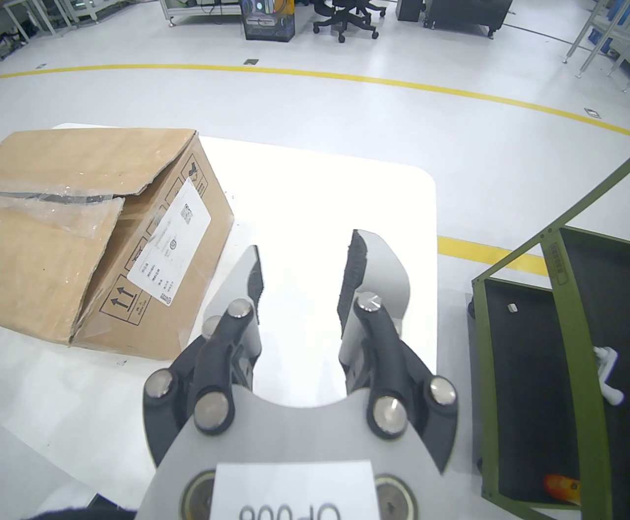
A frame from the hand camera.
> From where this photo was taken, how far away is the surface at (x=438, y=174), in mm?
1266 millimeters
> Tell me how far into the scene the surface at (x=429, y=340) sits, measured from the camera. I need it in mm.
298 millimeters
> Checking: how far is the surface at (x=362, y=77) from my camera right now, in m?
1.802 meters
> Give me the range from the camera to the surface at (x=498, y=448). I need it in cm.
57.5 centimeters
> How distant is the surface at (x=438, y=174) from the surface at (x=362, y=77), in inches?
44.7 inches
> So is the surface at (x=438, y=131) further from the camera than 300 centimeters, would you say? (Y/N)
N
